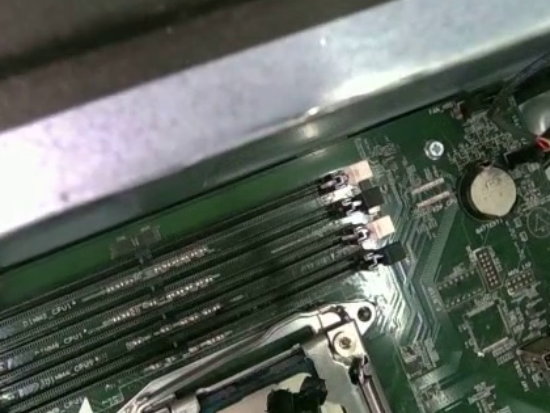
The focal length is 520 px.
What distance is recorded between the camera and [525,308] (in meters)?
0.211

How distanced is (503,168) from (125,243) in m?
0.150

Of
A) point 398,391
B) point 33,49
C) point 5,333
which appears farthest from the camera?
point 398,391

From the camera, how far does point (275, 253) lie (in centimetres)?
18.8

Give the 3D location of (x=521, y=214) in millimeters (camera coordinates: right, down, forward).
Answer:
(101, 3, 214)

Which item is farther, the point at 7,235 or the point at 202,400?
the point at 202,400

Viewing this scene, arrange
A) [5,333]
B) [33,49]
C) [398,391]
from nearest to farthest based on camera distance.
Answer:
[33,49] < [5,333] < [398,391]

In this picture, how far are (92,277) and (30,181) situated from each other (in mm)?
150

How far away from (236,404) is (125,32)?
0.527 ft

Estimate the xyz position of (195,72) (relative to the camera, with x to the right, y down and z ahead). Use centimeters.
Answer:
(-0.6, -1.0, 3.7)

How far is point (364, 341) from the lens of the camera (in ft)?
0.639

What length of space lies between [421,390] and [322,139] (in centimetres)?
10.2

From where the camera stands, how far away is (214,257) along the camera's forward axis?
184mm

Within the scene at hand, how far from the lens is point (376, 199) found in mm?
183

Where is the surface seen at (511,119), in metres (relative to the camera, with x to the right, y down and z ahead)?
(0.098, -0.036, 0.217)

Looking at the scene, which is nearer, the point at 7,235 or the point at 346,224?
the point at 7,235

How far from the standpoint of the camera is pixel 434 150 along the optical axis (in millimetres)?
207

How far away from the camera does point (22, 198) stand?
34 mm

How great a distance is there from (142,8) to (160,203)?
0.144 meters

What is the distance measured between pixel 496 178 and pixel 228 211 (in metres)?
0.107

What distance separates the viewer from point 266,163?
7.24 inches

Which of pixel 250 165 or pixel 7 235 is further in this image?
pixel 250 165

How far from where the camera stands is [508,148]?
215mm
